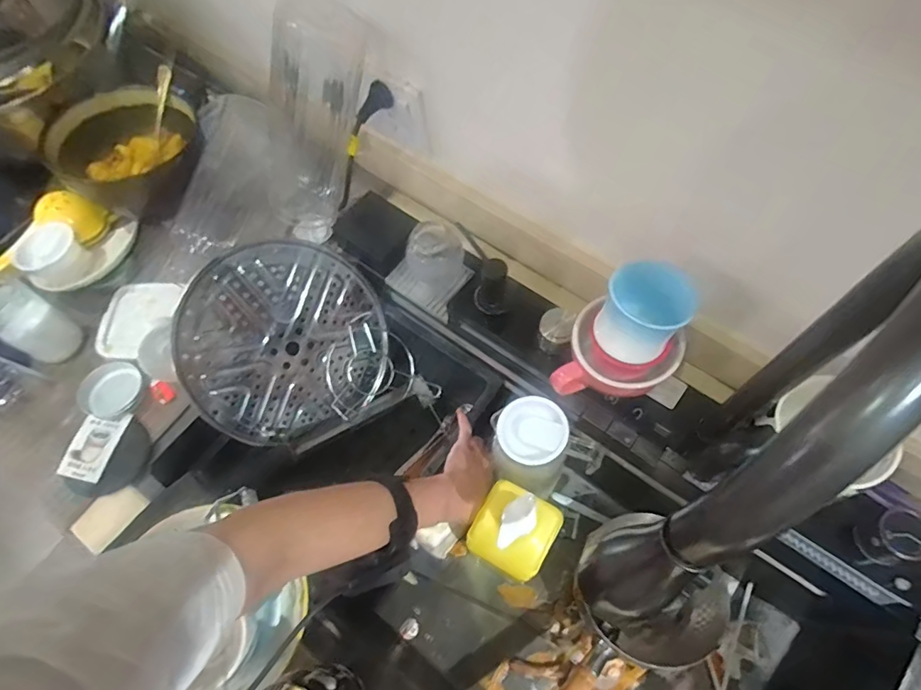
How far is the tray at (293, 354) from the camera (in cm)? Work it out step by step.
Edge pixels: (170, 342), (389, 342)
True size ≈ 26.3 cm
Size in the image = 389 − 170 = 219 px
Focal length ≈ 510 px
Depth = focal length × true size / size in the image = 510 × 26.3 / 219 = 61.2 cm
